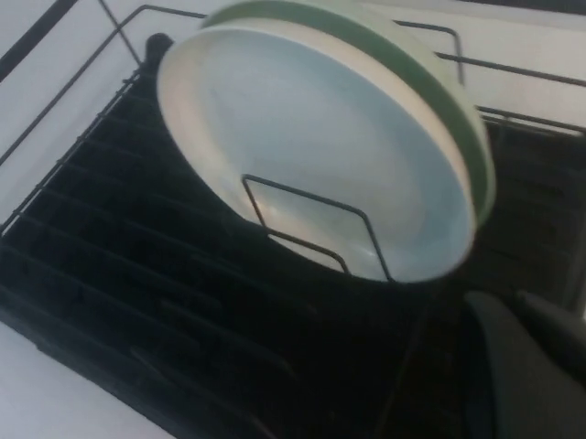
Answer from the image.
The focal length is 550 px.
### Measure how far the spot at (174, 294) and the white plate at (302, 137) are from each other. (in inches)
approximately 6.5 in

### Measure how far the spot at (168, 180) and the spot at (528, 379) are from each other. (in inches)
approximately 16.3 in

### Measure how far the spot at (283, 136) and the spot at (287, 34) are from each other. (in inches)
approximately 3.0 in

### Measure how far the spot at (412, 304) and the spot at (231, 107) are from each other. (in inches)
approximately 6.6 in

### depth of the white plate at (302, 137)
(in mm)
approximately 312 mm

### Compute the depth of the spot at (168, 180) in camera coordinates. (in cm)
approximately 46.7 cm

